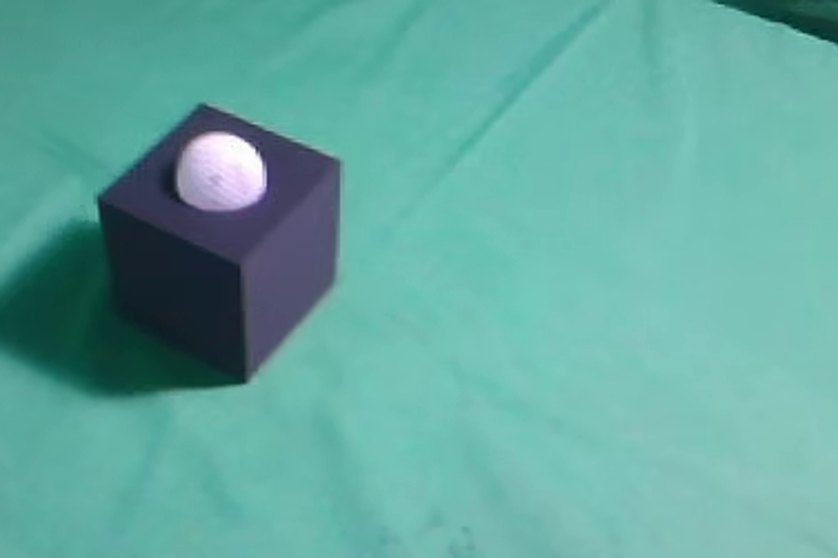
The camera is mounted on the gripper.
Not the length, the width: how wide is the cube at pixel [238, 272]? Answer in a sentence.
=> The real width of the cube at pixel [238, 272] is roughly 4.7in.
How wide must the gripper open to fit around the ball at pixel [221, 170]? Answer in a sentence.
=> Side to side, the width of the ball at pixel [221, 170] is about 1.6in.
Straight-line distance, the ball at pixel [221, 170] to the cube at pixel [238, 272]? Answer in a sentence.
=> The real-world distance between the ball at pixel [221, 170] and the cube at pixel [238, 272] is approximately 1.9in.
